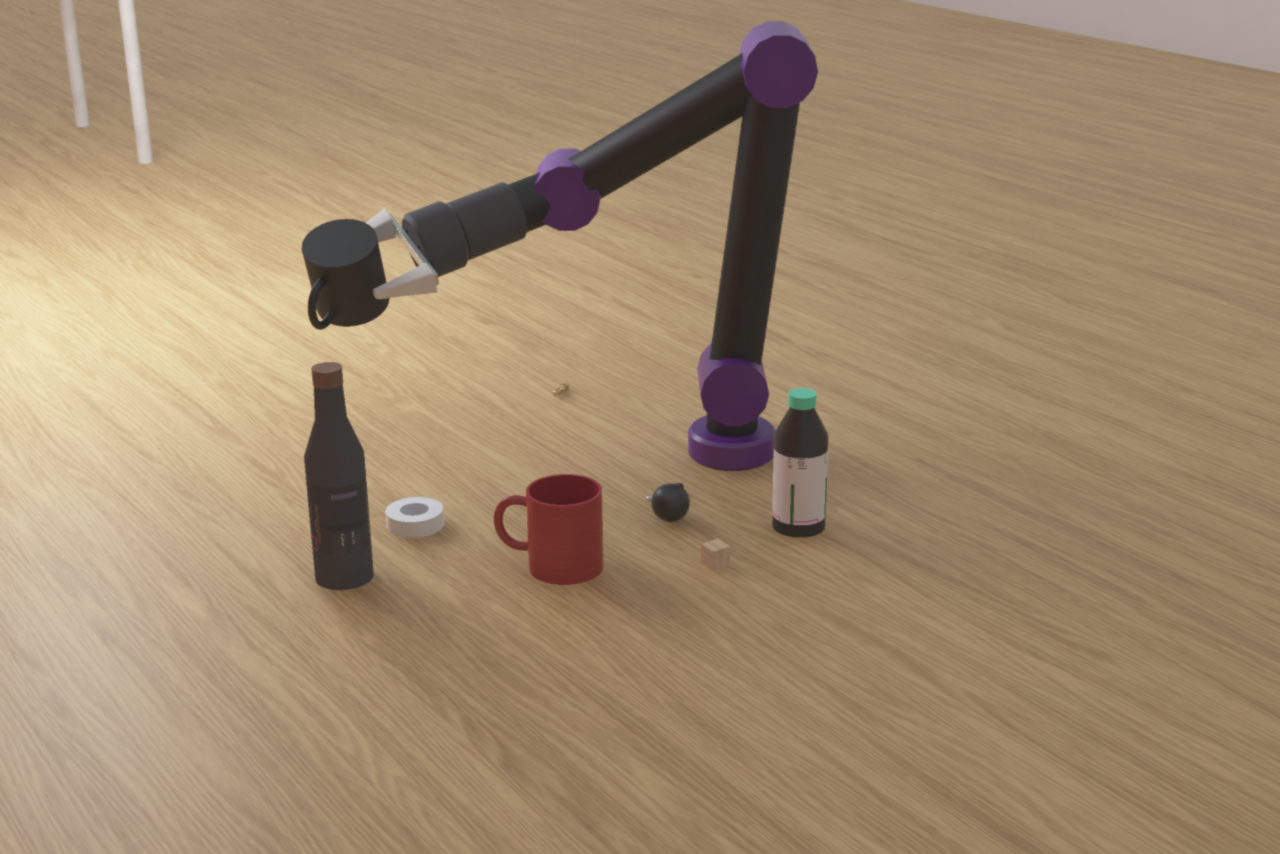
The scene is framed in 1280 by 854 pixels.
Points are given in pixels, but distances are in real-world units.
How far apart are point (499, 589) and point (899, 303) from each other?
3.351 feet

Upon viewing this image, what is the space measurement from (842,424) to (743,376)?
21.9 cm

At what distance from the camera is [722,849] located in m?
1.365

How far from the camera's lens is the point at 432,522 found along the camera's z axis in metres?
1.875

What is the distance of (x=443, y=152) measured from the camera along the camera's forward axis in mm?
3429

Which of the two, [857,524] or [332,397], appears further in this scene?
[857,524]

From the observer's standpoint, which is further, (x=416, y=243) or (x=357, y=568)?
(x=416, y=243)

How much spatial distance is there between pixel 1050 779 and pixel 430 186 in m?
2.030

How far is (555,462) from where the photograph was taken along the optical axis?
2051 mm

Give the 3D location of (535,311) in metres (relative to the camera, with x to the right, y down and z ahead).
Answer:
(-0.153, -0.169, 2.549)

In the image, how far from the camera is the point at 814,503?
1852 mm

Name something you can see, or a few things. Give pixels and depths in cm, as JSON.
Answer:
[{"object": "bottle", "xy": [800, 468], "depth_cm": 183.2}]

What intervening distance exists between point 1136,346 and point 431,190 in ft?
4.450

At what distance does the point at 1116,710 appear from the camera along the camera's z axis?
5.068 feet

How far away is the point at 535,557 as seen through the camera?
5.819ft

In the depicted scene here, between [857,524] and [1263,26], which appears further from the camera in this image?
[1263,26]

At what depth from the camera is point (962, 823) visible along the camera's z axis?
1.394m

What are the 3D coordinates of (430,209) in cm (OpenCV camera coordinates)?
(-23.8, -24.8, 197.8)
